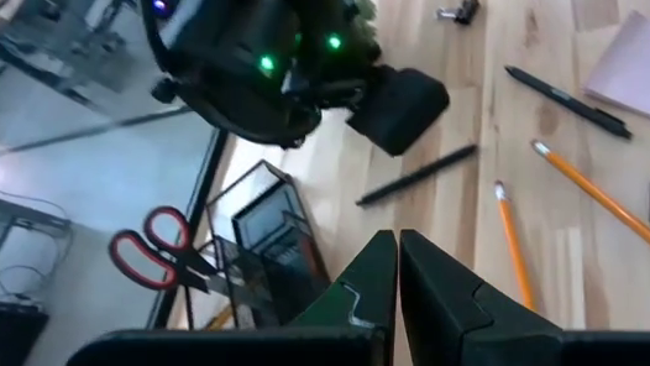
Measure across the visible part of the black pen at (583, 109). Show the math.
Actual size ≈ 13.4 cm
Opposite edges: (508, 72), (631, 133)
Size in the image = √((631 - 508)² + (133 - 72)²) = 137 px
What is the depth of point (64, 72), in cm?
315.3
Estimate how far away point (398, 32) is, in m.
0.542
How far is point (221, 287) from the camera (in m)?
0.377
